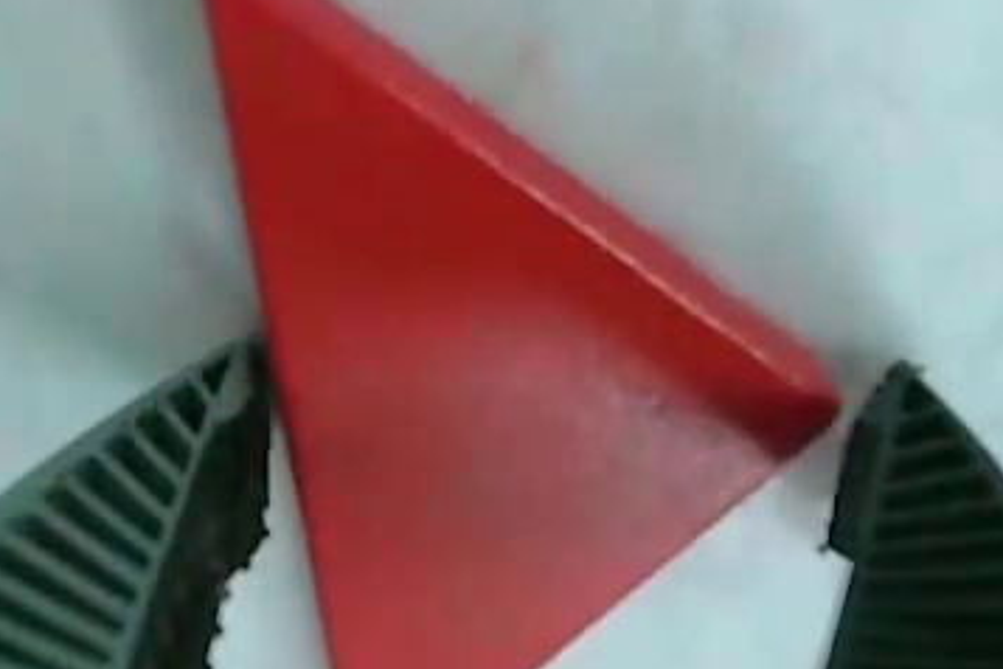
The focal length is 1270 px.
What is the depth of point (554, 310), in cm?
10.8
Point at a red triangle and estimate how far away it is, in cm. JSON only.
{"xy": [526, 403], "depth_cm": 11.2}
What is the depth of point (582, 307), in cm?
10.7
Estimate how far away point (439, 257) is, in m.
0.106
